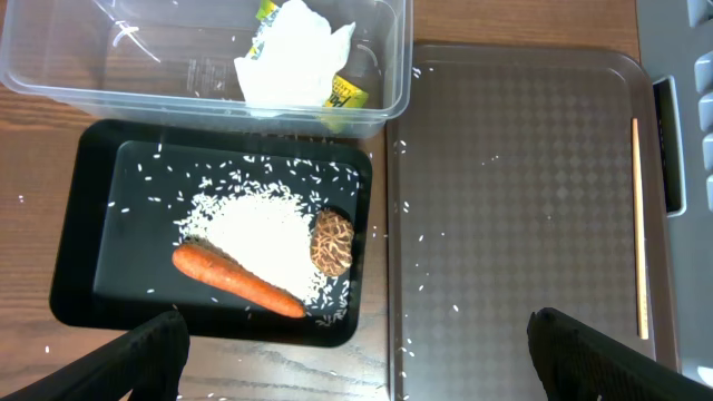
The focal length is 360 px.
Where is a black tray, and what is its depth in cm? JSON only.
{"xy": [117, 245], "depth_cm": 35.5}
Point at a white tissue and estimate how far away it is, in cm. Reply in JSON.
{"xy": [285, 78], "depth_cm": 34.2}
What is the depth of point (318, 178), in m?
0.376
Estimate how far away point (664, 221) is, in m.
0.383
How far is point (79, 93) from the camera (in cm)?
27.6
